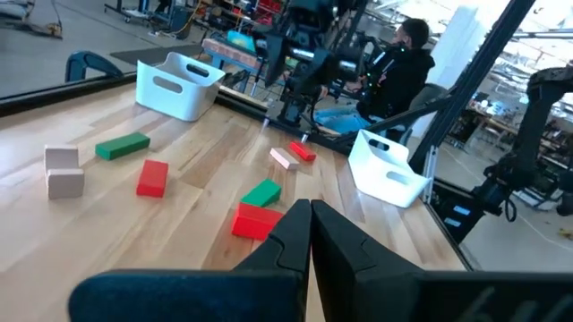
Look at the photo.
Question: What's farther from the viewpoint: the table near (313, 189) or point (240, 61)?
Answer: Point (240, 61), by depth.

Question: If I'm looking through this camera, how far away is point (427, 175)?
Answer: Somewhere near 0.707 m.

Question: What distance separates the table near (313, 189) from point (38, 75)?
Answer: Approximately 3.067 m.

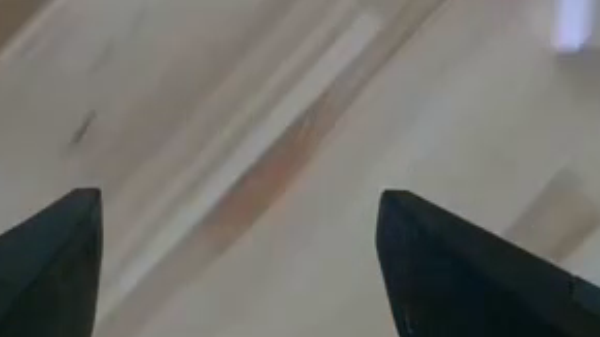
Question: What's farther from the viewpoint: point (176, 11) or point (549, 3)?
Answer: Point (549, 3), by depth.

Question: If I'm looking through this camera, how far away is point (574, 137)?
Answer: Somewhere near 0.288 m.

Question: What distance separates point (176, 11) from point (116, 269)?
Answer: Approximately 0.092 m.

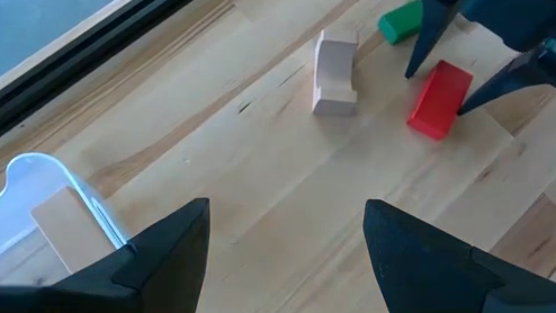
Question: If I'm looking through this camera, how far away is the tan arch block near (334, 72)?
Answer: Somewhere near 0.306 m.

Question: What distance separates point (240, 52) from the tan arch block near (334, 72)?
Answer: Approximately 0.083 m.

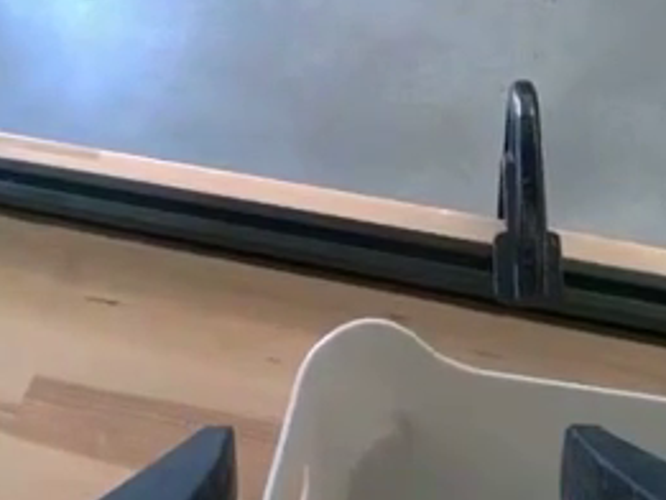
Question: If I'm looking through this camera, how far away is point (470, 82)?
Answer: Somewhere near 1.585 m.

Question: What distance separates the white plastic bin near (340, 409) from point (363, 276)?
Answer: Approximately 0.089 m.

